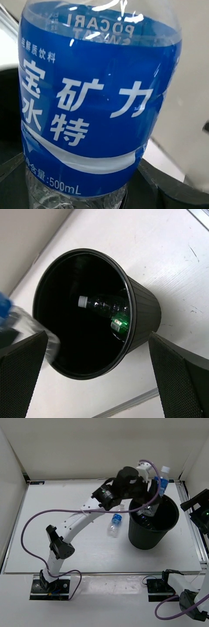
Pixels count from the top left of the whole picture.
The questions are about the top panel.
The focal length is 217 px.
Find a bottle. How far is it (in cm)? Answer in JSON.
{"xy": [92, 106], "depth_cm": 7.4}
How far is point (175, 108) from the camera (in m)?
0.59
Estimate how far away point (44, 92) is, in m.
0.07
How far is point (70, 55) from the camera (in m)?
0.07
